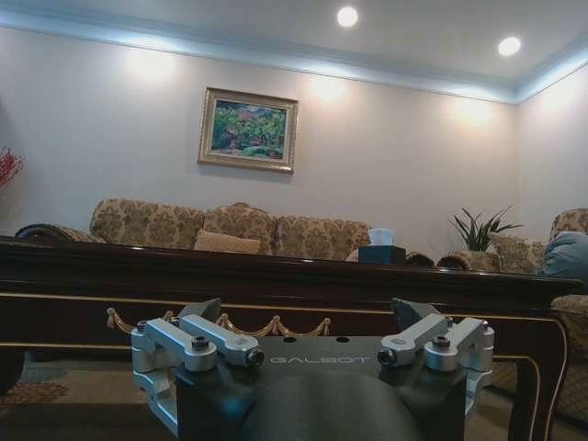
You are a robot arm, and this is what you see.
Input: the depth at the point at (110,332) in feet?
Output: 2.3 feet
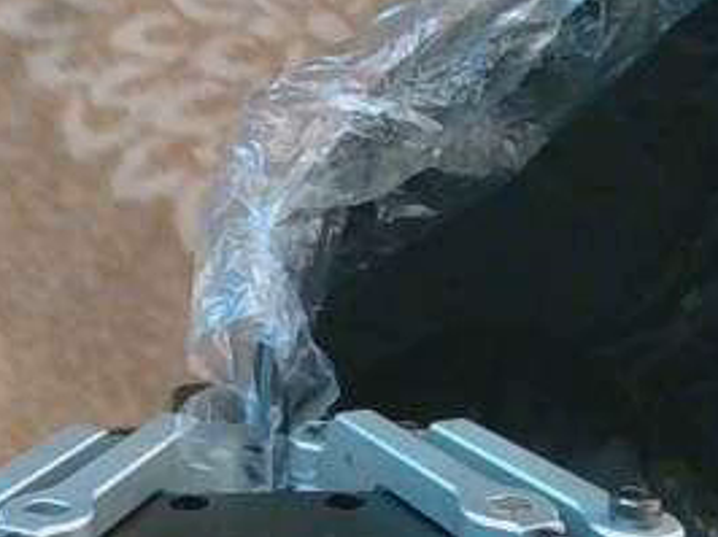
Input: the depth at the point at (31,373) in feet?
Output: 1.6 feet
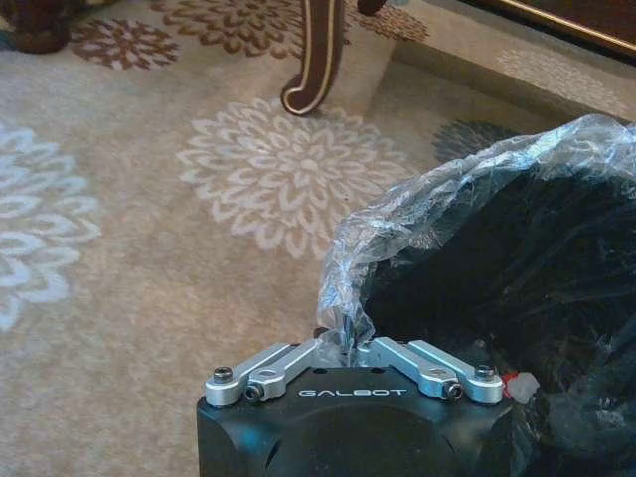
Input: the depth at the point at (326,136) in feet?
Output: 2.7 feet
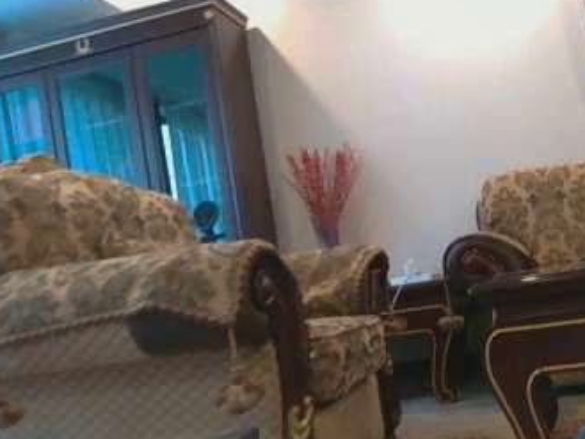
Input: the depth at the point at (511,29) in feet?
Output: 11.8 feet
